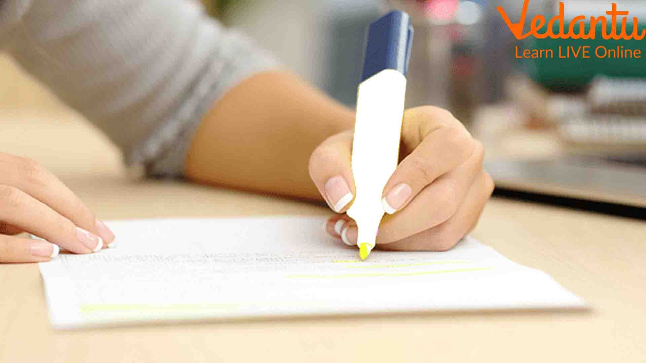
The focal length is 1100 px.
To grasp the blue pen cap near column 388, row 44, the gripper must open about 2.5 cm.
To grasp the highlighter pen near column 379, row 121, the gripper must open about 2.4 cm.
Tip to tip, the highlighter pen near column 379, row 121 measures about 13.3 cm.
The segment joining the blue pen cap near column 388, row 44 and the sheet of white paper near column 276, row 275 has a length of 15.4 cm.
